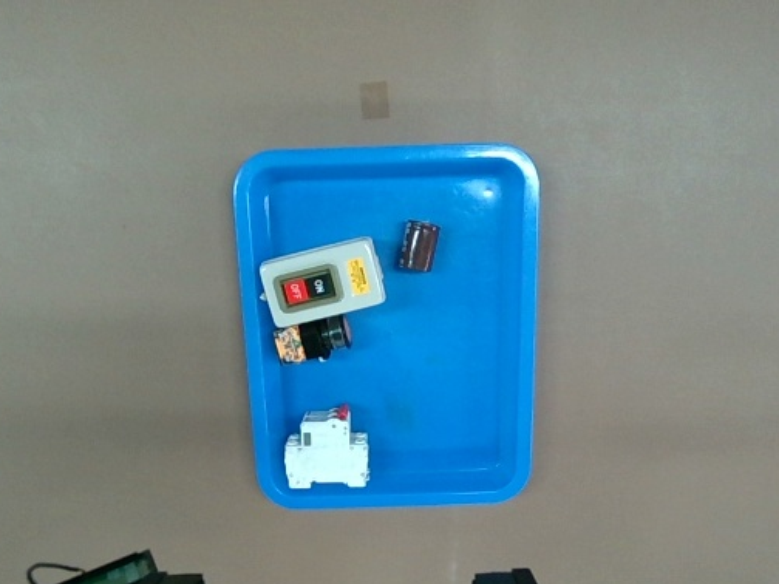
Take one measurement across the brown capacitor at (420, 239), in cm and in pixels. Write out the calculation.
Physical size ~ 4.3 cm
Opposite edges: (414, 269), (424, 221)
Size in the image = sqrt((424 - 414)**2 + (269 - 221)**2) = 49 px
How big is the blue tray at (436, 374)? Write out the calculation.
Physical size ~ 33.2 cm
Opposite edges: (384, 148), (395, 506)
Size in the image = sqrt((395 - 384)**2 + (506 - 148)**2) = 358 px
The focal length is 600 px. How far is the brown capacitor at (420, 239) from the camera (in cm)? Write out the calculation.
Depth = focal length * physical size / size in the image = 600 * 4.3 / 49 = 52.7 cm
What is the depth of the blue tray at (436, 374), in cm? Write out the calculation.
Depth = focal length * physical size / size in the image = 600 * 33.2 / 358 = 55.6 cm
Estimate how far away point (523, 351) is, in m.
0.550
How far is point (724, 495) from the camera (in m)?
0.614
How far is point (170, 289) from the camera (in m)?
0.562
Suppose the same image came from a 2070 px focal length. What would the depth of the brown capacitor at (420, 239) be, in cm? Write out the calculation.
Depth = focal length * physical size / size in the image = 2070 * 4.3 / 49 = 181.7 cm
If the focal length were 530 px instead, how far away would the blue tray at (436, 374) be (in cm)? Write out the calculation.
Depth = focal length * physical size / size in the image = 530 * 33.2 / 358 = 49.2 cm
